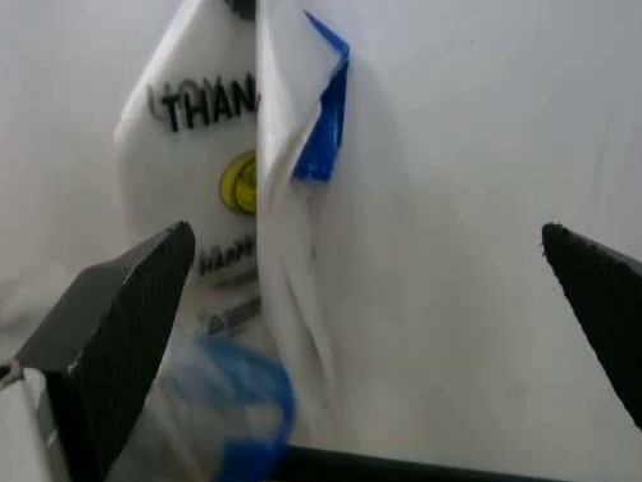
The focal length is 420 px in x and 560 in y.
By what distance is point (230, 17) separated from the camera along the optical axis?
1.453 ft

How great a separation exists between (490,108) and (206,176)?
32.0cm

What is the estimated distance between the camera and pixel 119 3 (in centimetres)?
49.2

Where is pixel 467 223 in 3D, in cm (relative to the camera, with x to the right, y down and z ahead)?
(17.2, -1.5, 48.9)

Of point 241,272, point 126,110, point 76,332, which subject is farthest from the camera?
point 241,272

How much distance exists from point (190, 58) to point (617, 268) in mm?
427

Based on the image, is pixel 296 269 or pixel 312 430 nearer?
pixel 296 269

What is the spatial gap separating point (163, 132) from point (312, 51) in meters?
0.172

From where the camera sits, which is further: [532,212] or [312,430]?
[312,430]

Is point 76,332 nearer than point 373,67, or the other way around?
point 76,332

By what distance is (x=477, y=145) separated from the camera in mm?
463

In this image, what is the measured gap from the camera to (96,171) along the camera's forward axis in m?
0.558

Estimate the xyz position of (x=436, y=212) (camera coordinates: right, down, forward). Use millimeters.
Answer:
(136, -26, 492)

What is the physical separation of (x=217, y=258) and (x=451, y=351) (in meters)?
0.308

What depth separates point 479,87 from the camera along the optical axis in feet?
1.466

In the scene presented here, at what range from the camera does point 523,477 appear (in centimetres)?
56.5

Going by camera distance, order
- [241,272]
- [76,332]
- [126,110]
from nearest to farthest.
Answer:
[76,332] < [126,110] < [241,272]

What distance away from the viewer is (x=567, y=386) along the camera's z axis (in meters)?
0.520

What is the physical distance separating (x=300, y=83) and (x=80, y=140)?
348 millimetres

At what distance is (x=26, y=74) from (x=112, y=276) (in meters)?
0.592

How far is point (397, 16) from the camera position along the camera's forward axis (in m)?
0.443

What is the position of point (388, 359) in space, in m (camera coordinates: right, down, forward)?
(0.090, 0.118, 0.555)

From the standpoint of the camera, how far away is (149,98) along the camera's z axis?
42.7 centimetres
